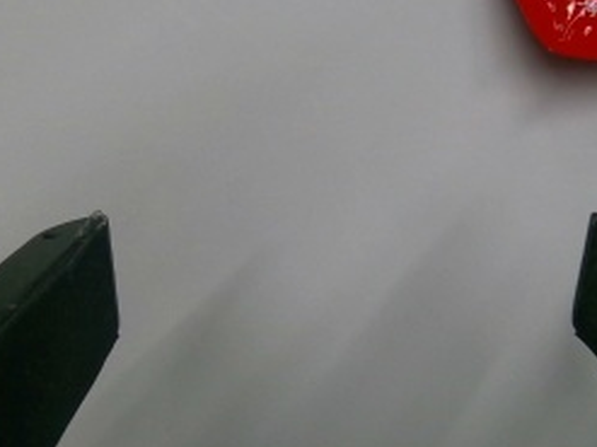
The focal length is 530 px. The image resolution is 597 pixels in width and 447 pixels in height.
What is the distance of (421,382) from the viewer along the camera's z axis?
11.6cm

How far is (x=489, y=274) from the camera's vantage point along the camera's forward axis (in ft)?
0.41

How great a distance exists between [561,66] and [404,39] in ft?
0.15

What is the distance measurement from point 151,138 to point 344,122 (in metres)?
0.06

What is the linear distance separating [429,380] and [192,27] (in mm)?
127

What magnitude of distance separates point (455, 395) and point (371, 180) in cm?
5.6

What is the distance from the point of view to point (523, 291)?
0.12 metres

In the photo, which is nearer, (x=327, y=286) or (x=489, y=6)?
(x=327, y=286)

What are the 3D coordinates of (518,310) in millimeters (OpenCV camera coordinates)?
(50, 20, 121)

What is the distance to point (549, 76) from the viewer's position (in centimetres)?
14.8

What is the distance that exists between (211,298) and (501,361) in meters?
0.07

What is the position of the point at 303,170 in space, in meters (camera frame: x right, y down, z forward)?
(0.001, -0.014, 0.141)

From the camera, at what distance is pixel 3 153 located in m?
0.15

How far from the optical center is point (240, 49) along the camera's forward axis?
6.37 inches

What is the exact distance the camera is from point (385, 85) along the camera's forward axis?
0.15m

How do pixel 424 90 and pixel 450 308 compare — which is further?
pixel 424 90

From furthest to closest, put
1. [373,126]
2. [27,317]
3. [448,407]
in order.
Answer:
[373,126] > [448,407] > [27,317]

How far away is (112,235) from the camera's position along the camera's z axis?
138 mm

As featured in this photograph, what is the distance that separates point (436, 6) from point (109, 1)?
0.357 feet

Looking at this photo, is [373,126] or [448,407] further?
[373,126]

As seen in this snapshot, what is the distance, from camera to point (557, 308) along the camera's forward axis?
12.1 cm

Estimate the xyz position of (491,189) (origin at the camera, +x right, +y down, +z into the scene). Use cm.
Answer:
(4.9, -0.9, 13.5)

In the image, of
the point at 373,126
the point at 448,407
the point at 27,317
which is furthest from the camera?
the point at 373,126
